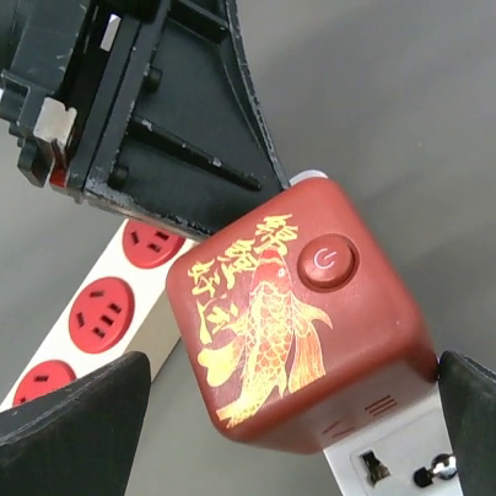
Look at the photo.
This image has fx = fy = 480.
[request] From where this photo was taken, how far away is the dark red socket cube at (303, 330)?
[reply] 11.3 cm
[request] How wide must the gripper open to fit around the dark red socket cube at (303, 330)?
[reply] 5.4 cm
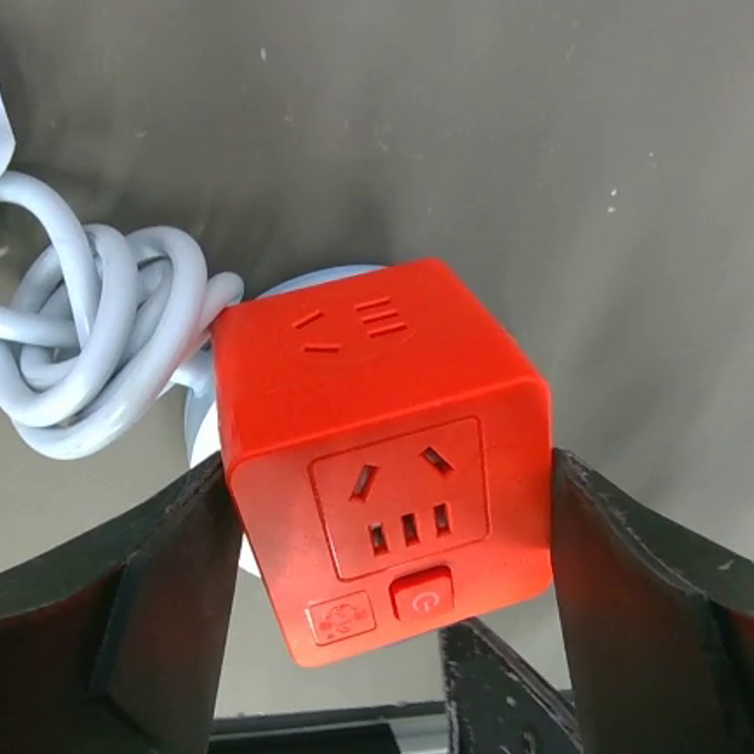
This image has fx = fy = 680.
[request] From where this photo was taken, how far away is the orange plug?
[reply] 11.8 cm
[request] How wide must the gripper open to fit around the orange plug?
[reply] 5.9 cm
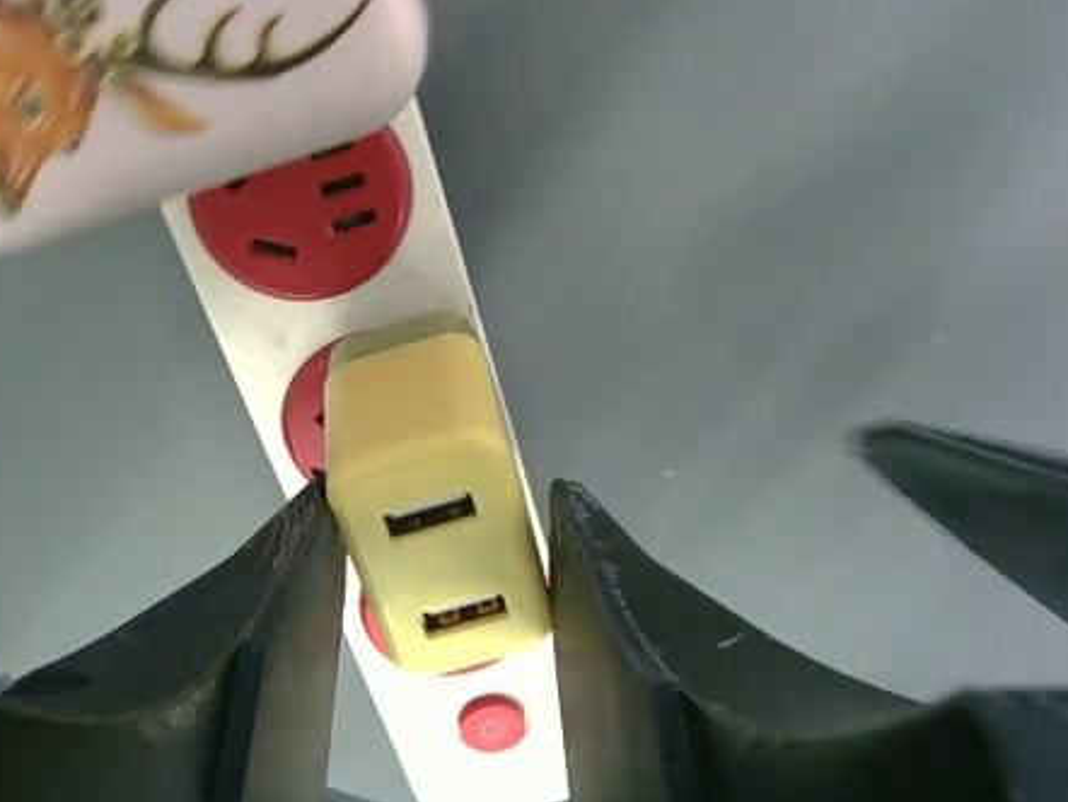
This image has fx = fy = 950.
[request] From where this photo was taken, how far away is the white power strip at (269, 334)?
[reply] 16.2 cm
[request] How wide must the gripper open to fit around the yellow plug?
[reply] 2.5 cm
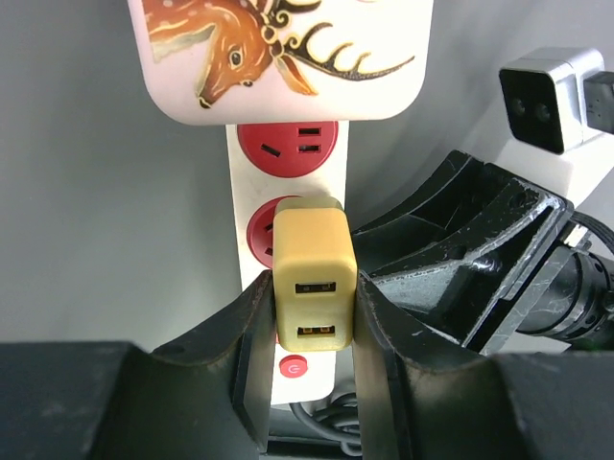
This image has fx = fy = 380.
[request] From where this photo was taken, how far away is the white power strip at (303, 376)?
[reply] 18.3 cm
